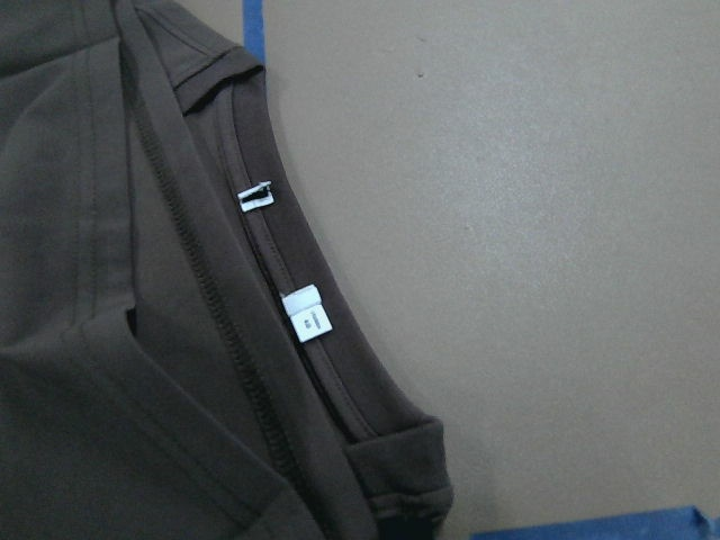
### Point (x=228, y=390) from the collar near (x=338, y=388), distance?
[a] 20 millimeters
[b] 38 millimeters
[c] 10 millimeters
b

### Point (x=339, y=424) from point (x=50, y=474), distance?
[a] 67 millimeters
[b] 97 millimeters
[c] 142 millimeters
b

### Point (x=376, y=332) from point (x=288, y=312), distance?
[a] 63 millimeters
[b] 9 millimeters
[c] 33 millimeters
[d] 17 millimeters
c

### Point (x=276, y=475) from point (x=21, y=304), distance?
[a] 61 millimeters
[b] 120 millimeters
b

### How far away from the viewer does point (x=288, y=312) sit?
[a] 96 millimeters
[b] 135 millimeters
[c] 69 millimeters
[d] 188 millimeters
d

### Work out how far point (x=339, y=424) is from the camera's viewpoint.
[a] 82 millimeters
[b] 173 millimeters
b

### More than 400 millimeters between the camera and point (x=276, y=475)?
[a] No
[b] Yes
a

